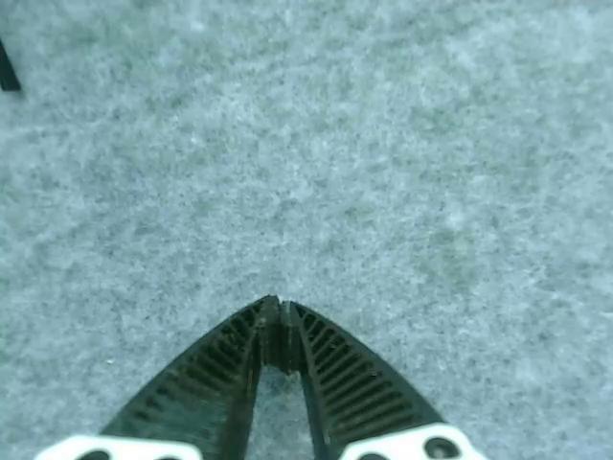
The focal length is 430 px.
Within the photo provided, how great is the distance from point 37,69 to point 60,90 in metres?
0.01

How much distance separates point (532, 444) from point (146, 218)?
0.427ft

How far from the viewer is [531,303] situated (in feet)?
0.41

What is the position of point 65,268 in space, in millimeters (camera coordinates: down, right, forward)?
(12, -78, 134)

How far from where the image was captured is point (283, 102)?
13.1cm

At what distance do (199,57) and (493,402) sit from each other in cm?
13.4

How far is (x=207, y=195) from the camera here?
132mm

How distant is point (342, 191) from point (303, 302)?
0.116ft

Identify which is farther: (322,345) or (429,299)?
(429,299)

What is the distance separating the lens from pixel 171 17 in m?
0.13

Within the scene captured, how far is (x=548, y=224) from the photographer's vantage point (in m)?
0.12

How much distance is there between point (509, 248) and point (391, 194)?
37 millimetres

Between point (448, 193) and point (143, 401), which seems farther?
point (448, 193)

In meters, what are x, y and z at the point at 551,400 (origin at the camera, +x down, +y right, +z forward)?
(0.048, 0.066, 0.122)

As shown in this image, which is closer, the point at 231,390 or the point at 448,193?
the point at 231,390

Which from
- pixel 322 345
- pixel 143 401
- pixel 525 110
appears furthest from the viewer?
pixel 525 110

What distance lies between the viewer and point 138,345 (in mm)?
132

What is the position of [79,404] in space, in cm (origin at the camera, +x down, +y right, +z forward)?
(5.3, -7.3, 13.2)

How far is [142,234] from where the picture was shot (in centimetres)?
13.3

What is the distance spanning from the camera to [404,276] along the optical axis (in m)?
0.13

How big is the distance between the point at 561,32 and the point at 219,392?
0.13 m

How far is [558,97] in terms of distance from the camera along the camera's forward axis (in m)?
0.12

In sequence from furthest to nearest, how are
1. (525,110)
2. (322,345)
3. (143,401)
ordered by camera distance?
(525,110), (322,345), (143,401)
